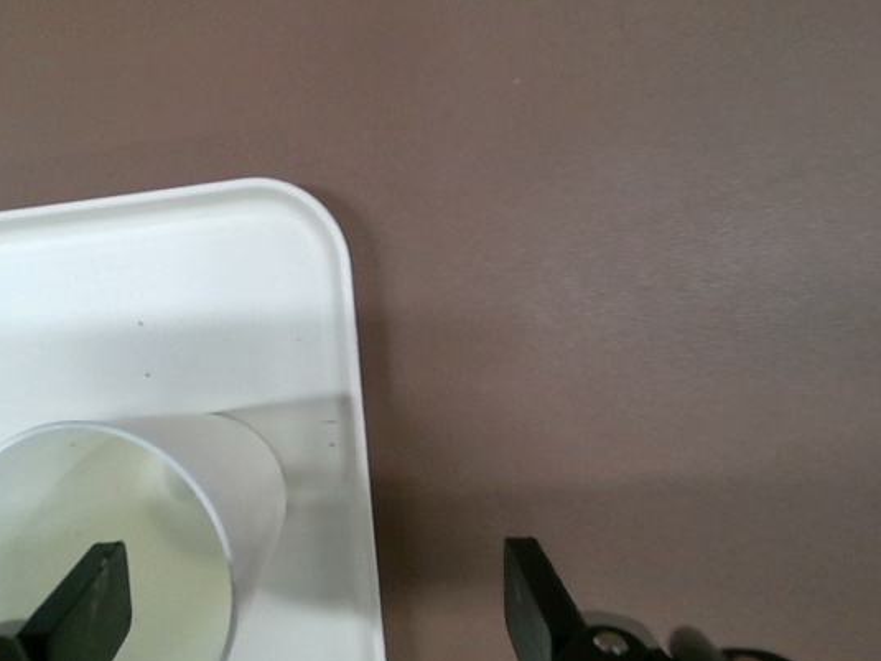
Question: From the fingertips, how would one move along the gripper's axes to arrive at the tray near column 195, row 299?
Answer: left 4.7 cm, up 5.8 cm, forward 7.4 cm

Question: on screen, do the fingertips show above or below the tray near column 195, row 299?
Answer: below

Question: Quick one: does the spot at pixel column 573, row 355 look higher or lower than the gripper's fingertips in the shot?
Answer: higher

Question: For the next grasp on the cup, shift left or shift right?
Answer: left

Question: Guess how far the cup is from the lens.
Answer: 14.8 cm

